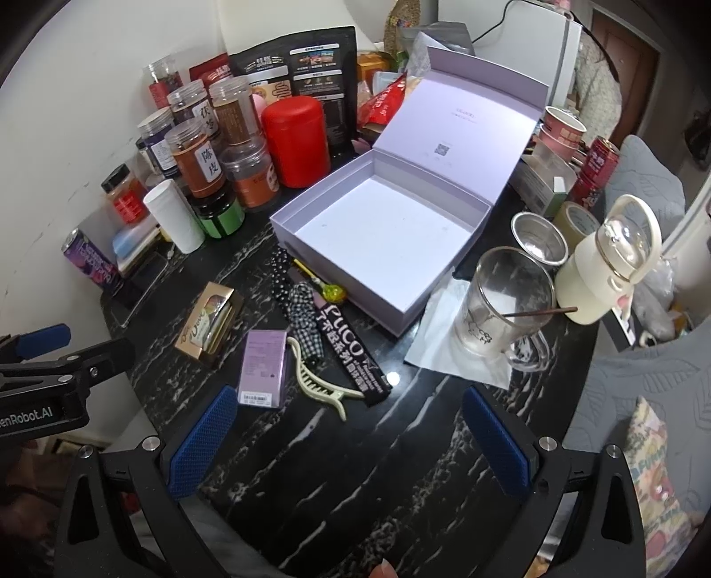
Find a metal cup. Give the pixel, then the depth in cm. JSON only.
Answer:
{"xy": [540, 238], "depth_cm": 34.2}

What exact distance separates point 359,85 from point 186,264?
0.534 meters

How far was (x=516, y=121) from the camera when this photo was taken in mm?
302

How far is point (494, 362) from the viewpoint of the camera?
289 mm

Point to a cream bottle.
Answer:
(609, 262)

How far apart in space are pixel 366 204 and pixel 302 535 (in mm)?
464

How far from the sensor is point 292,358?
0.313 m

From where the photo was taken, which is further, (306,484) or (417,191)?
(417,191)

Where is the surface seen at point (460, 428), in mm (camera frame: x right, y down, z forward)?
(121, 137, 260)

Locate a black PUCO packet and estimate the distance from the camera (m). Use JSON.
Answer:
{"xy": [353, 351], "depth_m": 0.283}

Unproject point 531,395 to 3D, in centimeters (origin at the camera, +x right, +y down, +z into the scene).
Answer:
(22.0, 11.2, 26.5)

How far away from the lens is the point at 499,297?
0.284 meters

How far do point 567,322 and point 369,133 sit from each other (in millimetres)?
462

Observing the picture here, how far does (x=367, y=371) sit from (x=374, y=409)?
46 millimetres

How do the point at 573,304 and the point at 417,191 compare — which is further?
the point at 417,191

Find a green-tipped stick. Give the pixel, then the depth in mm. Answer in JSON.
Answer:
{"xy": [327, 287], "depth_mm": 327}

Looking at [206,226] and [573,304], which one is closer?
[573,304]

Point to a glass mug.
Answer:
(505, 303)

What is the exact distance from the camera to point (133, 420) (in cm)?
54.9

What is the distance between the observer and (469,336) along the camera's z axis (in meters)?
0.268

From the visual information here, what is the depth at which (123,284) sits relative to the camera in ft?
1.291

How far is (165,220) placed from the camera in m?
0.337

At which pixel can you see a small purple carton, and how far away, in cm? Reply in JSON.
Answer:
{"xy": [262, 369], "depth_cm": 29.2}
